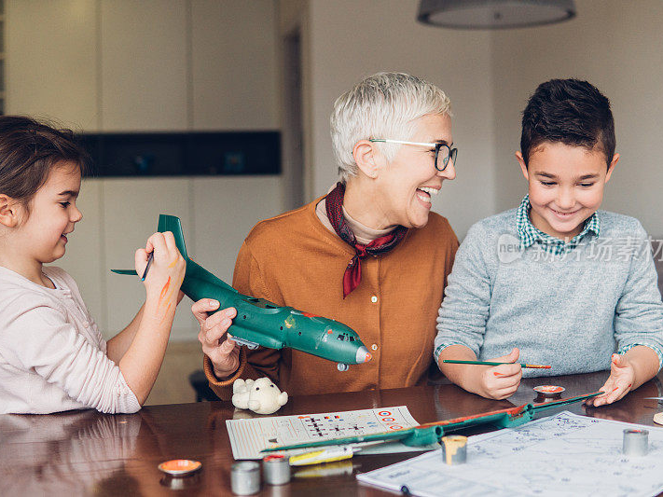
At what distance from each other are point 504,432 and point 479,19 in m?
2.19

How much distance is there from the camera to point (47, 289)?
4.67 feet

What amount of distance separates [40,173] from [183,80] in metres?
4.73

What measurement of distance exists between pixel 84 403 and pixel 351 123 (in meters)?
0.85

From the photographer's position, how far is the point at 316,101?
4.62 meters

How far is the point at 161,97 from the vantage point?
19.5 ft

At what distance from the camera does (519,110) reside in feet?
13.7

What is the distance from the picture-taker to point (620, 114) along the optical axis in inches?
123

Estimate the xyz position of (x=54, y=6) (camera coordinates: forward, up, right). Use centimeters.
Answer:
(574, 191, -219)

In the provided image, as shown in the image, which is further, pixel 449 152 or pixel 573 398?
pixel 449 152

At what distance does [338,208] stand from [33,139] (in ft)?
2.31

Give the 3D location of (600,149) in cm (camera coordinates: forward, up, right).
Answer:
(154, 21, 57)

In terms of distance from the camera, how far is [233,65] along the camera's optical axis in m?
6.02

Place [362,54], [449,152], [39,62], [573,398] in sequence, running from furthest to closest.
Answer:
[39,62], [362,54], [449,152], [573,398]

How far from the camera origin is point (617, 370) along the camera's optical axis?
53.8 inches

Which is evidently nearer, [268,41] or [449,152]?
[449,152]

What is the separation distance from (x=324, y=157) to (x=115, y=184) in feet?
6.96

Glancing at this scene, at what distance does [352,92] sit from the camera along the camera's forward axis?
67.2 inches

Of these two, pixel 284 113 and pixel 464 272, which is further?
pixel 284 113

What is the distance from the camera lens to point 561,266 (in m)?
1.66

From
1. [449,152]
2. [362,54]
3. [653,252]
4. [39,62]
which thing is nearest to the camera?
[449,152]

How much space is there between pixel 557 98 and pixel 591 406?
0.67 m

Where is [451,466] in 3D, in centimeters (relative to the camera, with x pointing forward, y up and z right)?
(100, -30, 17)
